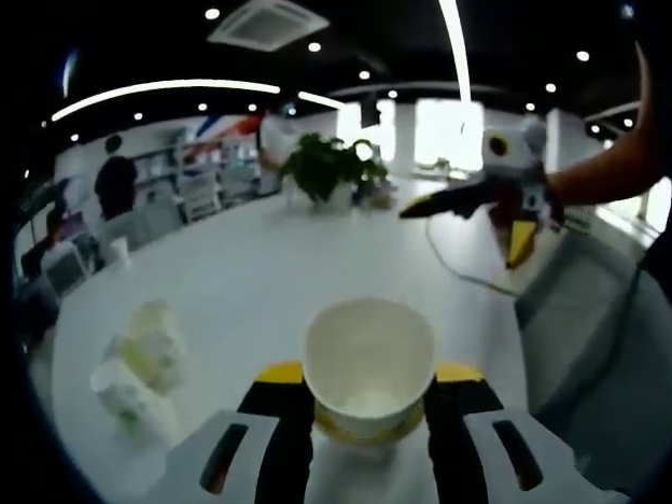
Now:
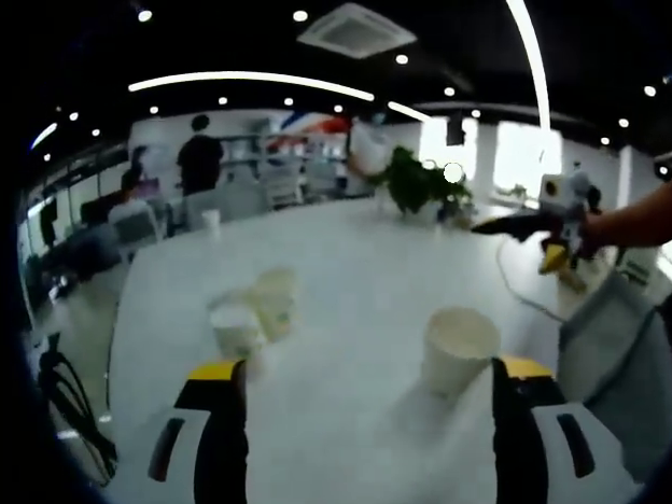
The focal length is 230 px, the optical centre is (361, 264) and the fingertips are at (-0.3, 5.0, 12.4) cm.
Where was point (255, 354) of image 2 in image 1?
[142, 417]
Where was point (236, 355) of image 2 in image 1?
[126, 421]
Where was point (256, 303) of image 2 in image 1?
[129, 352]
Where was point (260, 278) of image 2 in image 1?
[134, 318]
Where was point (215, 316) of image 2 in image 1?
[93, 377]
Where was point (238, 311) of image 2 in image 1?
[110, 369]
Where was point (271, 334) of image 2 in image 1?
[159, 384]
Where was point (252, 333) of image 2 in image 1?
[127, 394]
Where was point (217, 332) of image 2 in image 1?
[99, 397]
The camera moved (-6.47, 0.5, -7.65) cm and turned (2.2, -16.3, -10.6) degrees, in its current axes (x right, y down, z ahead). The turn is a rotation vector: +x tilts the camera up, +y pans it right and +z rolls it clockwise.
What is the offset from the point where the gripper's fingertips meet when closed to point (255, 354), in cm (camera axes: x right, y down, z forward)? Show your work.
Same point in image 1: (142, 417)
Lens distortion: too large to triangulate
Depth ~ 22.4 cm
Right of the camera ~ -11.9 cm
Down from the camera ~ 10.1 cm
Offset = (right, down, depth) - fingertips = (-11.9, 10.1, 22.4) - (-0.3, 5.0, 12.4) = (-11.6, 5.1, 10.0) cm
If I closed now, would that point be between the fingertips? no
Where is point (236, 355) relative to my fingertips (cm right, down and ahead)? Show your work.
Same point in image 1: (126, 421)
Lens distortion: too large to triangulate
Depth ~ 20.9 cm
Right of the camera ~ -13.6 cm
Down from the camera ~ 9.9 cm
Offset = (right, down, depth) - fingertips = (-13.6, 9.9, 20.9) - (-0.3, 5.0, 12.4) = (-13.3, 4.9, 8.5) cm
If I closed now, would that point be between the fingertips? no
